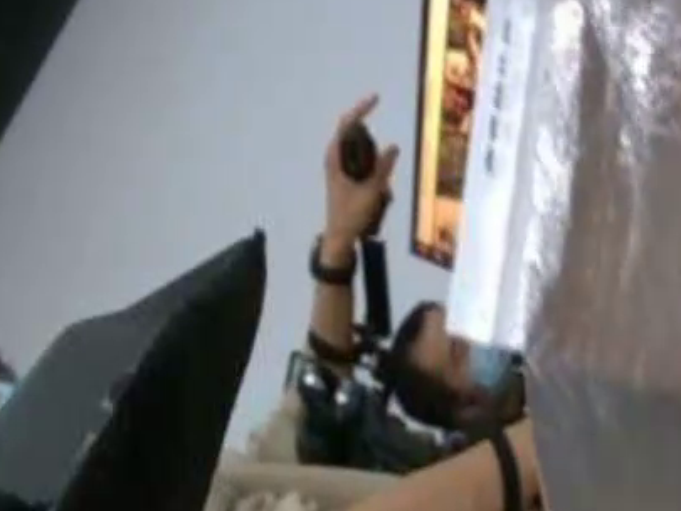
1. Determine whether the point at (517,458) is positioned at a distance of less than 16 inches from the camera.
no
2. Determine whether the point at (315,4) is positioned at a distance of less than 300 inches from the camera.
yes
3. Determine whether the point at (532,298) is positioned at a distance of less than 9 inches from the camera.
no
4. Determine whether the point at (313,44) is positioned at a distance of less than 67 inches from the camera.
no
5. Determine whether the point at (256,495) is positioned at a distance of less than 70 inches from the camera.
yes
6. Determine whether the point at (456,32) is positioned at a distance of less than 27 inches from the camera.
no
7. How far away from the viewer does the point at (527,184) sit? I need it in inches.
~14 inches
